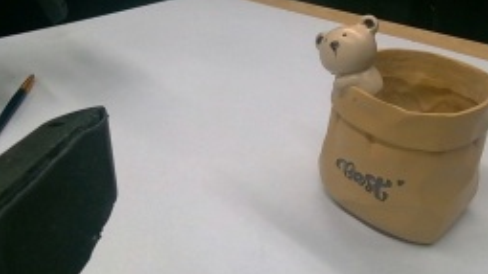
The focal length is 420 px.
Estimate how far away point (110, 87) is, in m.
0.388
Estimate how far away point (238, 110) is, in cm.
33.9
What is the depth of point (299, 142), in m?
0.294
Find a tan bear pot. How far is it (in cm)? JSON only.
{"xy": [408, 140], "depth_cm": 18.1}
